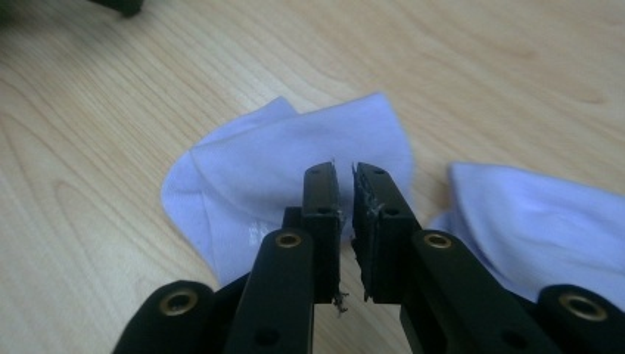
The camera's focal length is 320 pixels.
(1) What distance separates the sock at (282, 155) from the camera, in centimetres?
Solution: about 11.3 centimetres
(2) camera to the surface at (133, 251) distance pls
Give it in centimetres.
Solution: about 12.9 centimetres
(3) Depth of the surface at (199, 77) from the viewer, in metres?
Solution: about 0.165 metres
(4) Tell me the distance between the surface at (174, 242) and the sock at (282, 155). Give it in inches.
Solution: about 2.4 inches
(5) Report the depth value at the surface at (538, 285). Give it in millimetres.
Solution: about 105 millimetres
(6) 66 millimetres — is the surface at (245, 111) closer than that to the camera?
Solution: no
